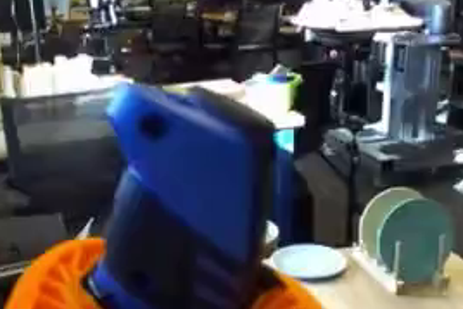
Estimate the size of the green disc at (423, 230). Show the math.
Actual span ≈ 10.9 cm
Edge pixels: (388, 266), (444, 210)
Span in pixels = √((444 - 388)² + (266 - 210)²) = 79 px
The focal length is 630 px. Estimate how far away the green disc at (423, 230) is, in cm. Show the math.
Distance from the camera = focal length × actual span / span in pixels = 630 × 10.9 / 79 = 86.9 cm
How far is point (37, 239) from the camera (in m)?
1.250
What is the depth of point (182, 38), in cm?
490.7
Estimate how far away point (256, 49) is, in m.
4.607
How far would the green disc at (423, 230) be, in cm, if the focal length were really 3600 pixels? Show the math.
Distance from the camera = focal length × actual span / span in pixels = 3600 × 10.9 / 79 = 496.7 cm
